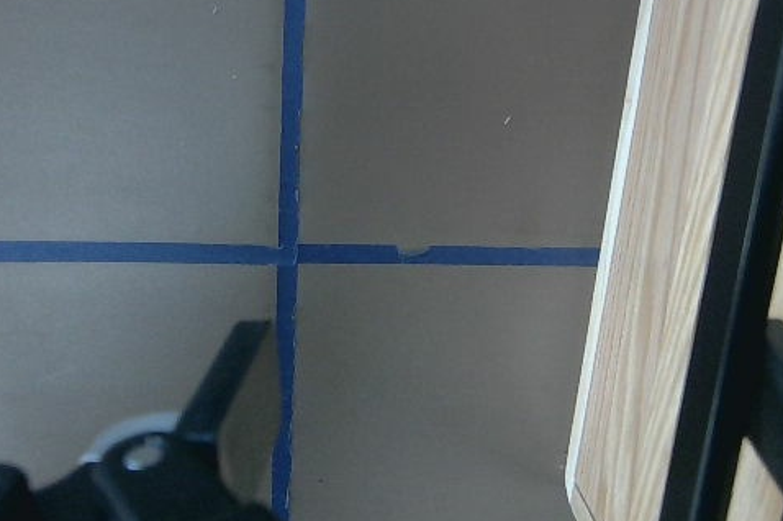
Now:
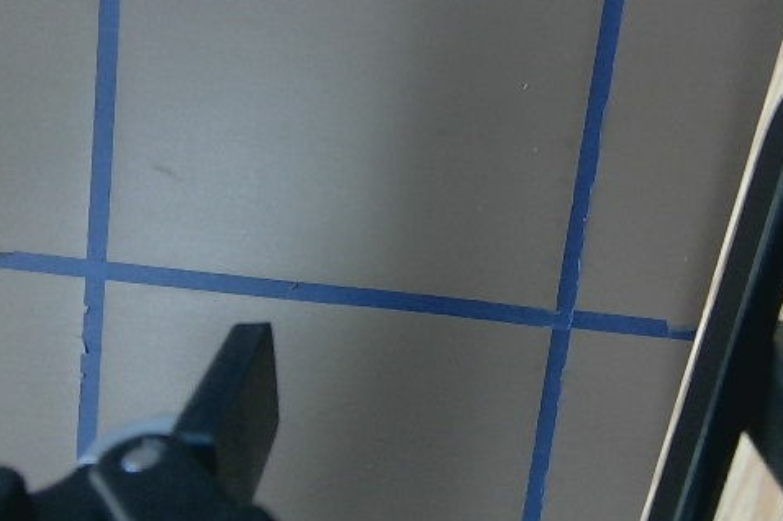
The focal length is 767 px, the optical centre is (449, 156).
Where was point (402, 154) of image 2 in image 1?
[89, 93]
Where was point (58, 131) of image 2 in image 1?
out of view
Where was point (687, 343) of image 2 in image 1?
[421, 267]
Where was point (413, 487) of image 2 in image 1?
hidden
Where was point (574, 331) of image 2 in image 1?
[300, 266]
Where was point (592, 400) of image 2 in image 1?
[330, 337]
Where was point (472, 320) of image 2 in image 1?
[190, 265]
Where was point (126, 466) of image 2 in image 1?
on the gripper
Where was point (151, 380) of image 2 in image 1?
out of view
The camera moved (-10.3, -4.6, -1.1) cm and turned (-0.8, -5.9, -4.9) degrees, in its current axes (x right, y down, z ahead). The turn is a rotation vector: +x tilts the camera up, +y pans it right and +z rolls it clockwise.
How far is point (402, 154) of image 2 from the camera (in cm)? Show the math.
Same point in image 1: (89, 93)
Lens distortion: small
With the camera's turn undone = (89, 93) rotated by (0.8, 5.9, 4.9) degrees = (187, 59)
Shift in x = 187 - 402 = -215 px
Pixels from centre = 187 - 449 = -262 px
Depth = (focal length * move right - pixels from centre * move ahead) / shift = (767 * (-10.3) - (-262) * (-1.1)) / (-215) = (-7900.1 - 288.2) / (-215) = -8188.3 / (-215) = 38.1 cm
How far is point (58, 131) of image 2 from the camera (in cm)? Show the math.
Same point in image 1: out of view, so can't triangulate
Estimated depth: about 37.5 cm
